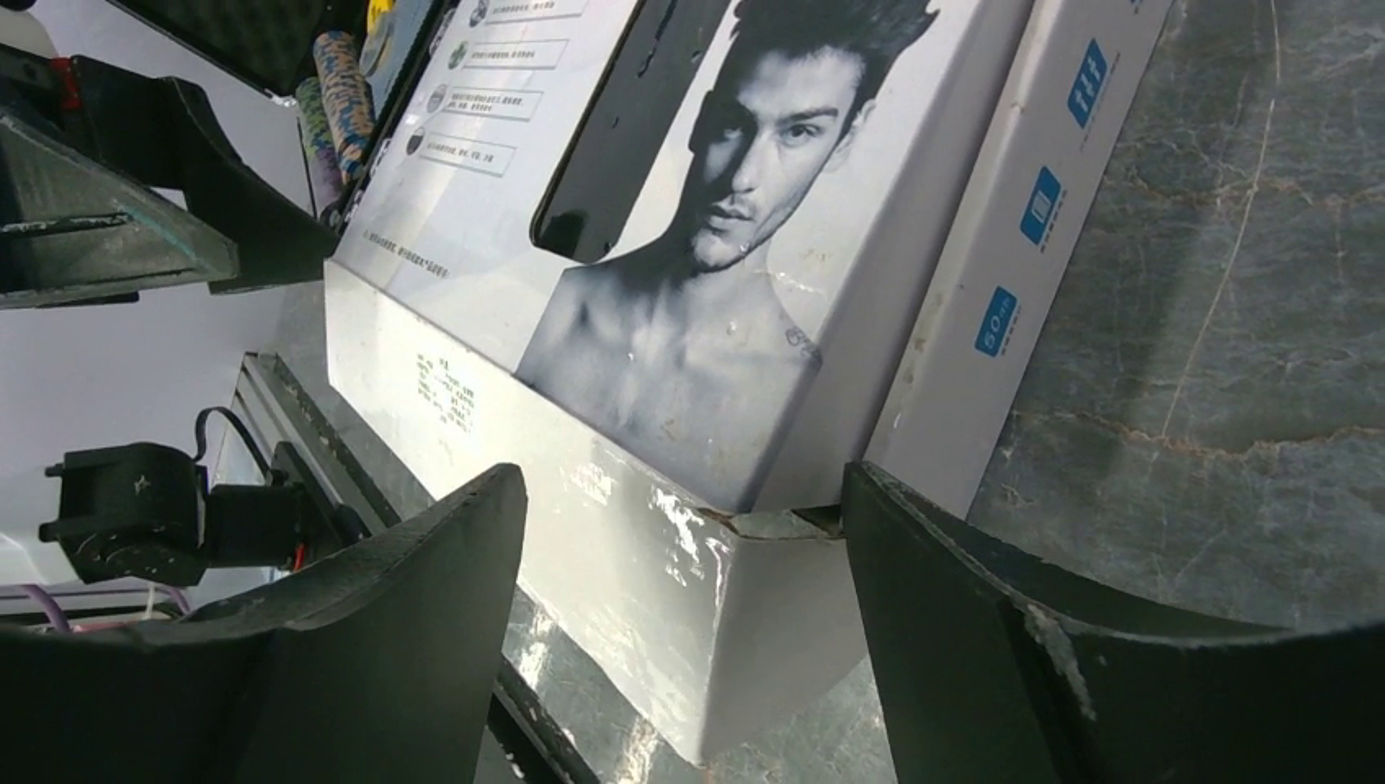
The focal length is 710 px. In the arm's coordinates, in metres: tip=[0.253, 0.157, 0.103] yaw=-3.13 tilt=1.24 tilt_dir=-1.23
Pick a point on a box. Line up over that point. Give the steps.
Box: at (690, 579)
Spot straight below the gripper: (683, 475)
Gap right in the picture: about 0.000 m
Gap up in the picture: about -0.021 m
Picture right, in the arm's axes = (cos(yaw), sin(yaw)) = (cos(-3.13), sin(-3.13)) = (-1.000, -0.012)
Picture up, in the arm's axes = (-sin(yaw), cos(yaw)) = (0.012, -1.000)
Move = gap right * picture right + gap up * picture up = 0.000 * (-1.000, -0.012) + (-0.021) * (0.012, -1.000) = (0.000, 0.021) m
Target = tip + move = (0.253, 0.157) + (0.000, 0.021) = (0.253, 0.178) m
Distance to move = sqrt(0.000^2 + 0.021^2) = 0.021 m
Lined up before the move (within 0.02 m)? 0.021 >= 0.02, so no
